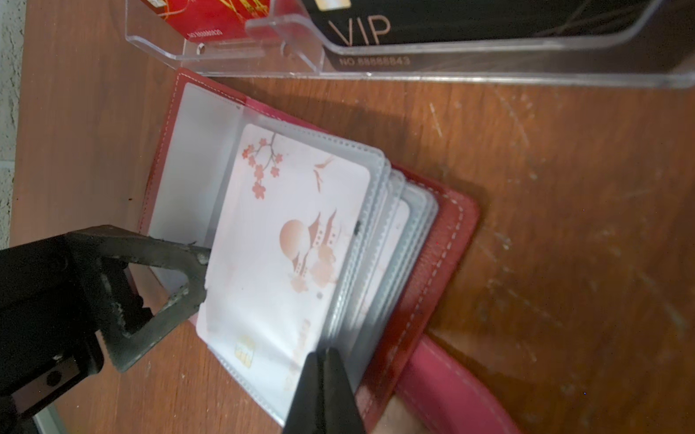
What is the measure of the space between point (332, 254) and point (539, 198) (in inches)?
2.26

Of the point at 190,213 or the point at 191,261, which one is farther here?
the point at 190,213

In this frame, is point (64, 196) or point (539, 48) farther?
point (64, 196)

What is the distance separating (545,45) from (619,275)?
5.3cm

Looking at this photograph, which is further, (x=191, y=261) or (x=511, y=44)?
(x=191, y=261)

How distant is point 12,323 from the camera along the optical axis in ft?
0.35

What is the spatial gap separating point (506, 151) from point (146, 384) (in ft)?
0.76

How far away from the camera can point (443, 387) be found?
0.09 m

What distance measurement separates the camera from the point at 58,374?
0.408 feet

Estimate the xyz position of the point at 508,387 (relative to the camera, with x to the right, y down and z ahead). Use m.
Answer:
(0.043, 0.043, 0.087)

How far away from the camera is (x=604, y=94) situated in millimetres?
75

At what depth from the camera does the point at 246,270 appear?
109 millimetres

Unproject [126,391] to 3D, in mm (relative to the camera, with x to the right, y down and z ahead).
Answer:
(-153, 112, 198)

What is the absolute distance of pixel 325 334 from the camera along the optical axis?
0.09 m

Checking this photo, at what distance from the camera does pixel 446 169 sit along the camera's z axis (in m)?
0.09

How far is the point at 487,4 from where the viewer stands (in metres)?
0.07

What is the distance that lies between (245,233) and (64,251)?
9.3cm

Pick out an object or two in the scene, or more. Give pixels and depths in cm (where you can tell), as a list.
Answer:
- top clear sleeve (376, 155)
- clear acrylic rack (466, 67)
- white blossom card (282, 237): 9.9 cm
- card holder (447, 223): 9.0 cm
